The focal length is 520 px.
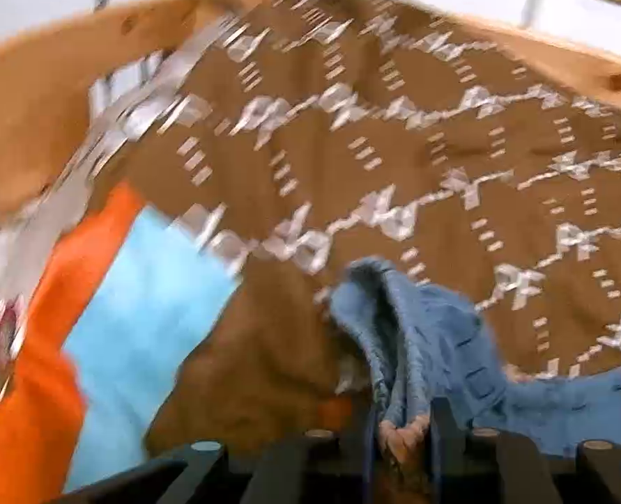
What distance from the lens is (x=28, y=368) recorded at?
15.9 cm

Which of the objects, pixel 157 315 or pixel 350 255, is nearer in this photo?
pixel 157 315

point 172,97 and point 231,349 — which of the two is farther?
point 172,97

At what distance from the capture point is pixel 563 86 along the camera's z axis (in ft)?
1.472

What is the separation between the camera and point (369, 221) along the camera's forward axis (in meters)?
0.287

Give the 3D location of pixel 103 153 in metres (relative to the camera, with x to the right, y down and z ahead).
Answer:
(-0.121, -0.057, 0.280)

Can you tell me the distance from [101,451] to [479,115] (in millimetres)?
357

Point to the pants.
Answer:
(416,331)

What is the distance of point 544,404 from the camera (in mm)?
267

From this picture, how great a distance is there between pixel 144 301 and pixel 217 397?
0.161ft

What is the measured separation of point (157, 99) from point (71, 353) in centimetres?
20.6

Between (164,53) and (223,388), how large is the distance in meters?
0.407

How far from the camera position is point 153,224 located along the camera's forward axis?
0.191 m

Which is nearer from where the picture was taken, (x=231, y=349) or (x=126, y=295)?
(x=126, y=295)

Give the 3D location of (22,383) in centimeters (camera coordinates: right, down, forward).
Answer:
(-10.1, 4.2, 15.4)

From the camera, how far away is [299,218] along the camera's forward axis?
26.4 cm

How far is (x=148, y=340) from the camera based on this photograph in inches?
7.24

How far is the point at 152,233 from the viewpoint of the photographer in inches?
7.43
